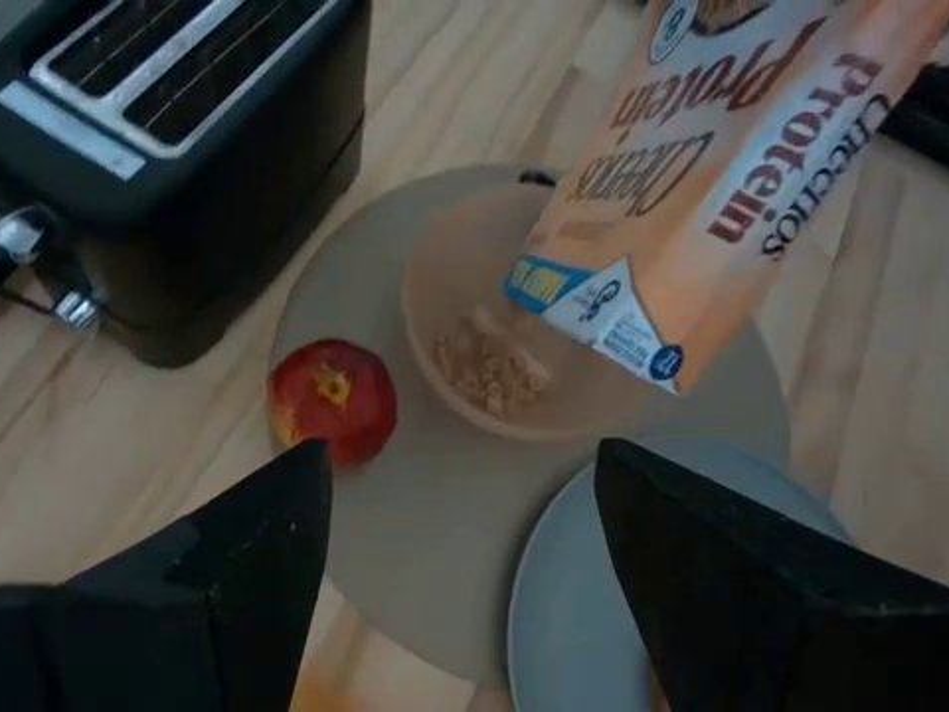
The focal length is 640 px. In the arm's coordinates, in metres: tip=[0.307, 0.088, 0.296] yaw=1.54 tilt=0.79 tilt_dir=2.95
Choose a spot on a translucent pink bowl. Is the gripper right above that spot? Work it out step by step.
Translucent pink bowl: at (542, 347)
Where the gripper would land: (353, 604)
Error right in the picture ≈ 0.116 m
Error up in the picture ≈ 0.161 m
Picture right, in the arm's axes = (cos(yaw), sin(yaw)) = (cos(1.54), sin(1.54)) = (0.031, 1.000)
Picture up, in the arm's axes = (-sin(yaw), cos(yaw)) = (-1.000, 0.031)
Move = error right × picture right + error up × picture up = 0.116 × (0.031, 1.000) + 0.161 × (-1.000, 0.031) = (-0.157, 0.121) m
New position = tip + move = (0.307, 0.088) + (-0.157, 0.121) = (0.150, 0.209) m
Length of the move = √((-0.157)² + 0.121²) = 0.198 m
Lined up (within 0.02 m)? 0.198 ≥ 0.02, so no
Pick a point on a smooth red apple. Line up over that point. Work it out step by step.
Smooth red apple: at (331, 398)
Where the gripper would land: (353, 604)
Error right in the picture ≈ -0.022 m
Error up in the picture ≈ 0.097 m
Picture right, in the arm's axes = (cos(yaw), sin(yaw)) = (cos(1.54), sin(1.54)) = (0.031, 1.000)
Picture up, in the arm's axes = (-sin(yaw), cos(yaw)) = (-1.000, 0.031)
Move = error right × picture right + error up × picture up = -0.022 × (0.031, 1.000) + 0.097 × (-1.000, 0.031) = (-0.098, -0.019) m
New position = tip + move = (0.307, 0.088) + (-0.098, -0.019) = (0.209, 0.069) m
Length of the move = √((-0.098)² + (-0.019)²) = 0.100 m
Already lined up (within 0.02 m)? 0.100 ≥ 0.02, so no
